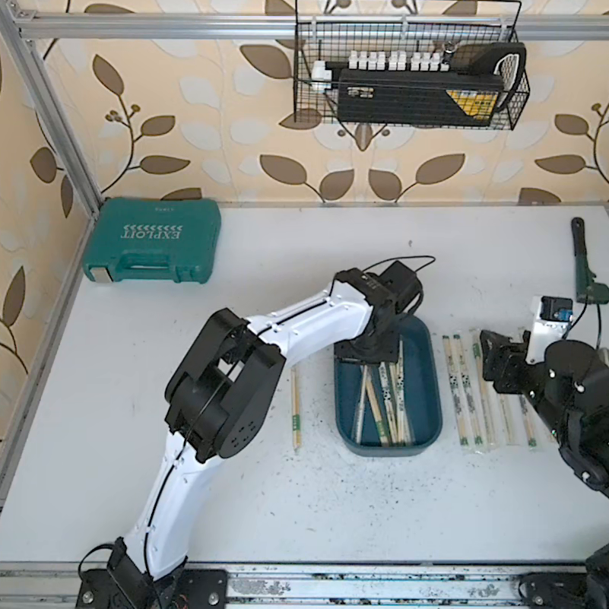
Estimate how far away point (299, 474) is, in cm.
87.2
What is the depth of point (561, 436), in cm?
65.6
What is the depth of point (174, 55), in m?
0.993
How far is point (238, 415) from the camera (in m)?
0.545
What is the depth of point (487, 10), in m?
0.921
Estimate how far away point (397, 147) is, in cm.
114.0
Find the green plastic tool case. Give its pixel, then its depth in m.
(174, 240), 1.110 m
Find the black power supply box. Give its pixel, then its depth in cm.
(366, 97), 85.1 cm
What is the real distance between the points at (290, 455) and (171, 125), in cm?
66.6
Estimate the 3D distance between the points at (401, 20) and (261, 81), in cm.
27.0
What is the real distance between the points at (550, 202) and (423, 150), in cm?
33.3
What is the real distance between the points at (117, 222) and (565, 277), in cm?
91.9
